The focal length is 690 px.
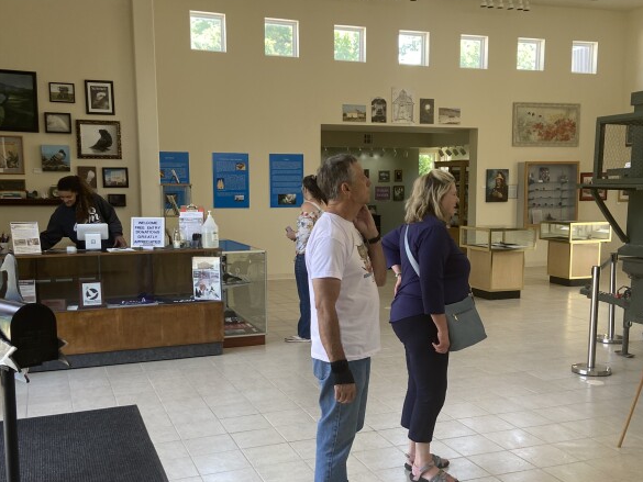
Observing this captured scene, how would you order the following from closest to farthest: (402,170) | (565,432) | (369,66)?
(565,432), (369,66), (402,170)

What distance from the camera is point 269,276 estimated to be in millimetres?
12751

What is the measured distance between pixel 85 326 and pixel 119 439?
1.99 m

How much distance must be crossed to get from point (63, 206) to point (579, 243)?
27.0 ft

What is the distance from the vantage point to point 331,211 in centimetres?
295

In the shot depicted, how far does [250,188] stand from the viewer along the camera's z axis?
12248 millimetres

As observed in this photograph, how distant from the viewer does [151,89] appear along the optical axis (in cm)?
870

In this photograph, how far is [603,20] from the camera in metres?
14.6

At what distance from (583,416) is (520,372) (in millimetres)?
1214

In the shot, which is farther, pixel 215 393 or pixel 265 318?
pixel 265 318

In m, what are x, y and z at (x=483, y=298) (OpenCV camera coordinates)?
(2.42, 0.86, 10.29)

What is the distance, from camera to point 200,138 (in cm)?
1186

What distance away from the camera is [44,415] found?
16.1 feet

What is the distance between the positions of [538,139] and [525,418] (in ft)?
34.2

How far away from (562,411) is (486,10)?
411 inches

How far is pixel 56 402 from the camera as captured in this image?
5212mm

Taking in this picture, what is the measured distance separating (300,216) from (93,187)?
3478mm

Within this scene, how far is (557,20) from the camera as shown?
14.2 metres

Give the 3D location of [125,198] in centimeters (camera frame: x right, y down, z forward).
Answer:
(-254, -55, 897)

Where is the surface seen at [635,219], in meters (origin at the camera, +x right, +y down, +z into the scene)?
(2.53, -0.17, 5.56)

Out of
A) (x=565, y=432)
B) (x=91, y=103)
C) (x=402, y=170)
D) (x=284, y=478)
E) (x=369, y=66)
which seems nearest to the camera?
(x=284, y=478)

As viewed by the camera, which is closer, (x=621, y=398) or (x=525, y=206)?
(x=621, y=398)

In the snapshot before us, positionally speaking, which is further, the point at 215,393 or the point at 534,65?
the point at 534,65
